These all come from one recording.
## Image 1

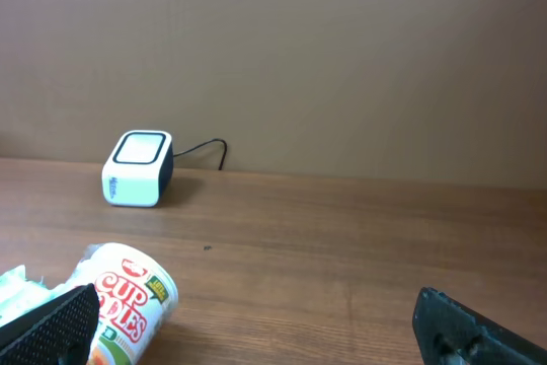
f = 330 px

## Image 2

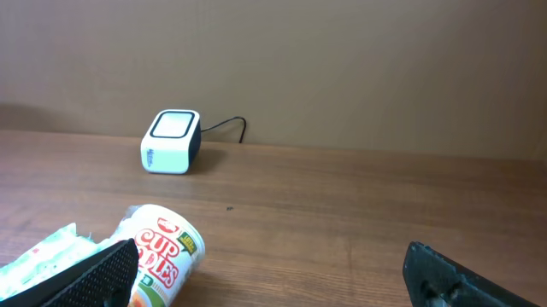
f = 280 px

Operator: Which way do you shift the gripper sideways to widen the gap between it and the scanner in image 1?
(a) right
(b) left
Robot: a
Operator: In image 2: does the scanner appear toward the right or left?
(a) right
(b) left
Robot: b
